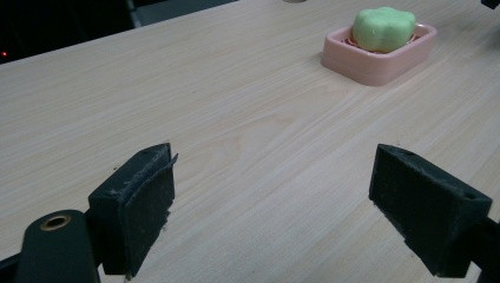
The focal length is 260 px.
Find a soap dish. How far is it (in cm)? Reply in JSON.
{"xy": [372, 67], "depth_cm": 27.0}
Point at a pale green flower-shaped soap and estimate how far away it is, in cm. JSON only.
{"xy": [385, 25], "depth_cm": 27.7}
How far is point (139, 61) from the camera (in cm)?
34.4
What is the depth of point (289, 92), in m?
0.279
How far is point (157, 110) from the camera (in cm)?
26.6
